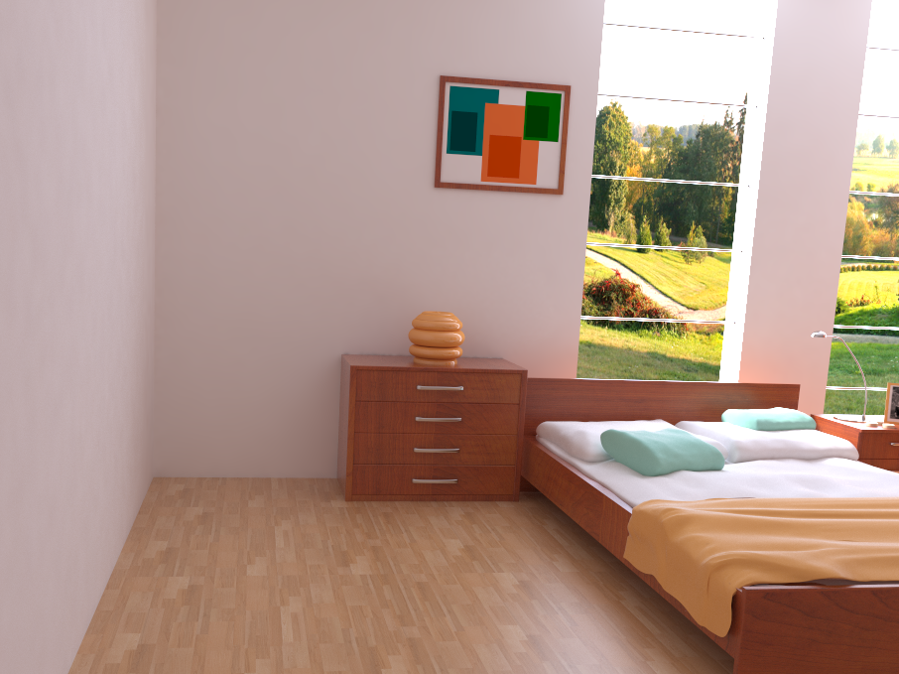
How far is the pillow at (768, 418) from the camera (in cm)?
414.9
